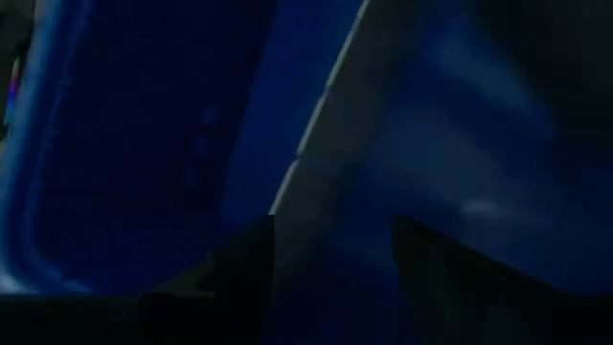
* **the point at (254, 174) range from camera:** 34 cm.
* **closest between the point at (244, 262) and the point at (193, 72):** The point at (244, 262).
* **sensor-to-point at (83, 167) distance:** 19 cm.
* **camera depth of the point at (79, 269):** 18 cm.
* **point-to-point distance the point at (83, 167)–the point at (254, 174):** 16 cm.
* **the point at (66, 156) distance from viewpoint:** 18 cm.
